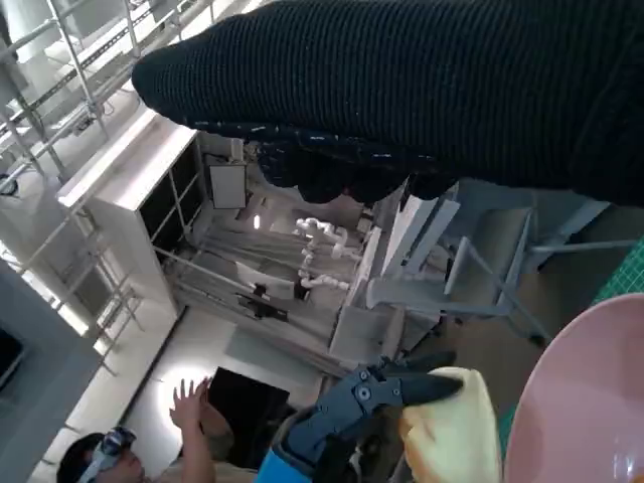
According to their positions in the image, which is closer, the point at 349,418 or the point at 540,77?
the point at 540,77

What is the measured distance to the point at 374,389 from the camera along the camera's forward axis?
0.850 ft

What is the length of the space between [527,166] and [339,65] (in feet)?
0.15

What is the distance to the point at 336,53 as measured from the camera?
0.09 meters

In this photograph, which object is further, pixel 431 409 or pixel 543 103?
pixel 431 409

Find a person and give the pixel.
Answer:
(192,443)

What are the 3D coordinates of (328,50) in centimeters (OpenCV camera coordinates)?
(0.2, -4.3, 9.1)

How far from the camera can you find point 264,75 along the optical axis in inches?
3.82

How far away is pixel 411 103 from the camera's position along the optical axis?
0.290ft

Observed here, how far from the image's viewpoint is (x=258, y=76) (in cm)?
9.7

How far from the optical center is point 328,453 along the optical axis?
25.5 cm

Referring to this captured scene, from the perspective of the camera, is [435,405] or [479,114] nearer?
[479,114]

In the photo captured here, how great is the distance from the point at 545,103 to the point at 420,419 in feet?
0.76

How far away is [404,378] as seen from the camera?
0.854 ft

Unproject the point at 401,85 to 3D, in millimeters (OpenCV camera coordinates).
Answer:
(18, -34, 88)

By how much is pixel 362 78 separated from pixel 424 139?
0.02m

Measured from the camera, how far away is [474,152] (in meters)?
0.09

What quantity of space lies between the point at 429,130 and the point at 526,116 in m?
0.02
